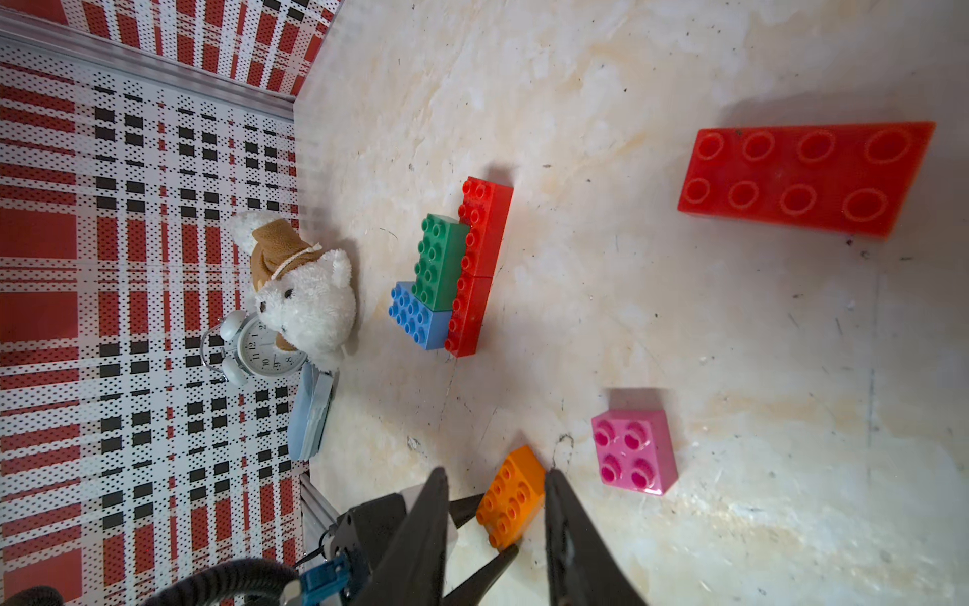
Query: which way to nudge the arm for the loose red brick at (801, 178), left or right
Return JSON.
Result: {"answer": "right"}
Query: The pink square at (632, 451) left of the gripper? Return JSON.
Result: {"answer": false}
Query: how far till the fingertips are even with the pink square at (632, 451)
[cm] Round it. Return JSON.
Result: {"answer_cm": 5}
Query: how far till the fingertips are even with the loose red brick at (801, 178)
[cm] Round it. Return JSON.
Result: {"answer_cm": 6}
